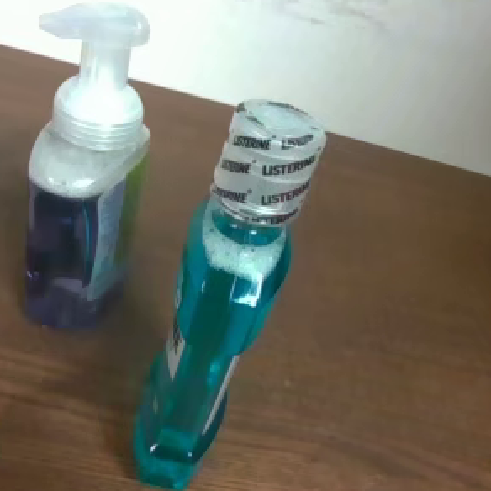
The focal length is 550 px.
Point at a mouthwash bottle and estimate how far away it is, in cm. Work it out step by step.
Location: (236, 251)
Edge pixels: (178, 283), (270, 309)
Size in the image = sqrt((270 - 178)**2 + (309 - 283)**2) = 96 px
Real size ~ 3.3 cm
Distance = focal length * real size / size in the image = 550 * 3.3 / 96 = 18.9 cm
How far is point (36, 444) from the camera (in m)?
0.247
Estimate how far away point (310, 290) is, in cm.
39.2
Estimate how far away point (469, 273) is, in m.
0.470
